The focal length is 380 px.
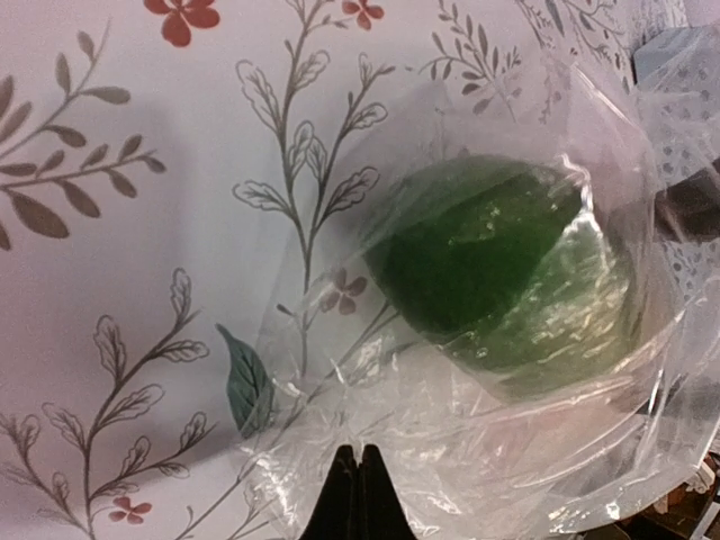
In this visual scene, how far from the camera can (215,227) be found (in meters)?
0.078

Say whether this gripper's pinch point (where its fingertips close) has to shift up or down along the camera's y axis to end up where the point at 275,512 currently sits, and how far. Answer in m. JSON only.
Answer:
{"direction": "down", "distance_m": 0.029}

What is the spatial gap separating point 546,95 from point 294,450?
0.164m

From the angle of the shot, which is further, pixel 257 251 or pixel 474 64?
pixel 474 64

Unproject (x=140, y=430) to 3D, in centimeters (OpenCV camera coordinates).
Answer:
(-5.2, 4.0, 7.6)

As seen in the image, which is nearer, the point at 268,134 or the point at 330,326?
the point at 268,134

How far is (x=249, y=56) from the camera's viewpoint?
0.238 ft

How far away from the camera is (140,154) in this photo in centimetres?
6.5

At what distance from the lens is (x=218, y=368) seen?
8.6cm

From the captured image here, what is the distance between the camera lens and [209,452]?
0.290ft

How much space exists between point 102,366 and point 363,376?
0.071 meters

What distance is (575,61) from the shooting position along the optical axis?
0.489 ft

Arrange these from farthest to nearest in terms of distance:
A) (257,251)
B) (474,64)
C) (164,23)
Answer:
(474,64), (257,251), (164,23)

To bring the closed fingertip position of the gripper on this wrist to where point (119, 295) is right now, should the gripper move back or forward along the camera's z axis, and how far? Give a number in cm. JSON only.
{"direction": "back", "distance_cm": 2.4}

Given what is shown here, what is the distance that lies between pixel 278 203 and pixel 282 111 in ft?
0.068

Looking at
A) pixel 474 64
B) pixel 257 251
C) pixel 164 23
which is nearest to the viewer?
pixel 164 23

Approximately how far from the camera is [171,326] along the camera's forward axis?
0.252 ft

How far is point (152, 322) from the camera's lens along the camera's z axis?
2.92 inches

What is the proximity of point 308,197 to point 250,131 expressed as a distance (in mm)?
21

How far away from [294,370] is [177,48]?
0.270ft

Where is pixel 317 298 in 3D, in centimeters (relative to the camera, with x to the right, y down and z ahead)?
(-1.0, 0.9, 9.8)

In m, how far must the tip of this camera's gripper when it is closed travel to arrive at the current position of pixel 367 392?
0.022

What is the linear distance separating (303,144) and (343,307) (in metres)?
0.044

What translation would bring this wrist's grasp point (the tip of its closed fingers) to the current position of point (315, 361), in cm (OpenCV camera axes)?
(-1.1, -2.6, 0.9)

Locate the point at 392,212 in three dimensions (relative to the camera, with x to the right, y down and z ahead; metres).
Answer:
(0.010, -0.014, 0.104)

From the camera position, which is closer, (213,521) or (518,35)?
(213,521)

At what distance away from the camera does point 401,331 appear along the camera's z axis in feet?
0.367
